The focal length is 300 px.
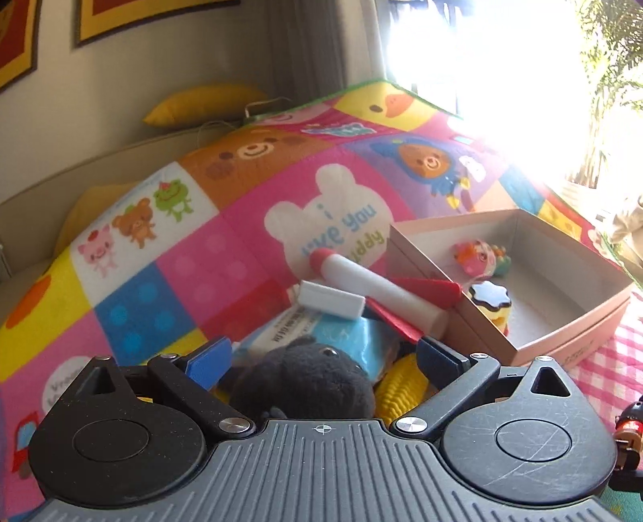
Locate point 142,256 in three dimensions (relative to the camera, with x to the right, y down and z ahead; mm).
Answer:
(-206, -10, 300)

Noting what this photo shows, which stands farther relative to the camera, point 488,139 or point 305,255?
point 488,139

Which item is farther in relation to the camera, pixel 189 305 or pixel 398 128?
pixel 398 128

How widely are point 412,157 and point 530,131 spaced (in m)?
1.78

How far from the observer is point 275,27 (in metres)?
0.82

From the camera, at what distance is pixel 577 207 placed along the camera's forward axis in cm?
113.2

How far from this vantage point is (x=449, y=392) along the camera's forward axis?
7.5cm

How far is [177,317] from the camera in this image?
11.10 inches

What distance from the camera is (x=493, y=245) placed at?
31.7cm

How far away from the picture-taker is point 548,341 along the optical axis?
0.464 ft

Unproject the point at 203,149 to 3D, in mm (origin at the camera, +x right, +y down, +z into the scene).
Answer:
(-175, -171, 396)

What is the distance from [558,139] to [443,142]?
5.001 feet

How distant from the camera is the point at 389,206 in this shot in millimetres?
372

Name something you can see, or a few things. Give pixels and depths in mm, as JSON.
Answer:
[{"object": "white block", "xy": [331, 299], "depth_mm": 210}, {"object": "black plush toy", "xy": [309, 378], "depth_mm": 126}, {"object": "blue packet", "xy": [345, 337], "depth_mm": 199}, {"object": "yellow corn toy", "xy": [402, 387], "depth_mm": 174}]

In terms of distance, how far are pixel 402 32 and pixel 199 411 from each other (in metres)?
2.72

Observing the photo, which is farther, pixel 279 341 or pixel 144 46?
pixel 144 46

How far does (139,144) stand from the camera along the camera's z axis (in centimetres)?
77.1

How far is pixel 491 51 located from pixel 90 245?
8.244ft
